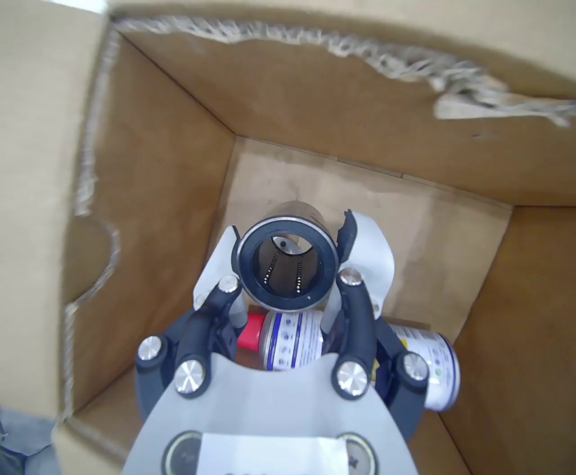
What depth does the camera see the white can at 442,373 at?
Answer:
Roughly 15.9cm.
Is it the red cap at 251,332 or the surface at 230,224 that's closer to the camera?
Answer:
The red cap at 251,332.
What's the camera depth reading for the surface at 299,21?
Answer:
Roughly 6.9cm.
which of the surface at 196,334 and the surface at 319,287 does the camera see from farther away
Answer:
The surface at 319,287.
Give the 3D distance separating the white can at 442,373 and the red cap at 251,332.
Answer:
Roughly 16.4cm.
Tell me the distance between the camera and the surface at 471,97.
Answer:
Roughly 6.9cm.
